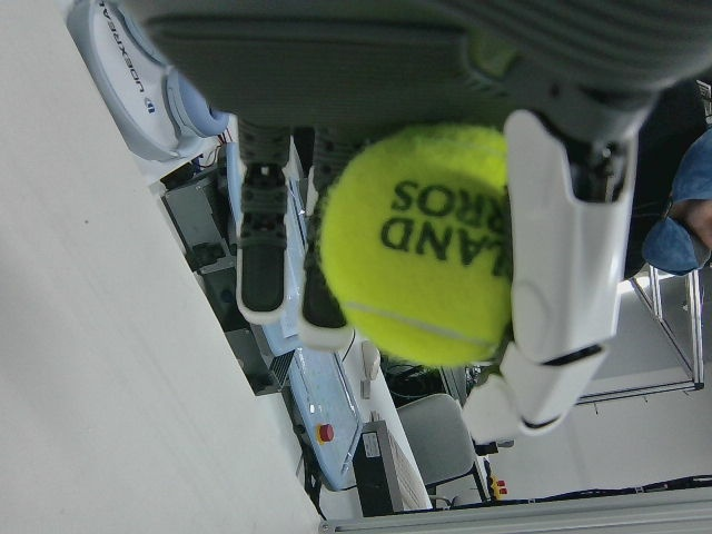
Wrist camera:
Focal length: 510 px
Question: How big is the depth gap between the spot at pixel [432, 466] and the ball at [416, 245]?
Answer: 170.1 centimeters.

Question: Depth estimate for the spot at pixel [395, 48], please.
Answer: 8.0 centimeters.

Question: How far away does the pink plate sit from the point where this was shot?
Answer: This image doesn't seem to have a pink plate in it.

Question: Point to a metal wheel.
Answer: I can't spot any metal wheel.

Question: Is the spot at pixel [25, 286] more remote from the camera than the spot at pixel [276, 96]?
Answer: Yes.

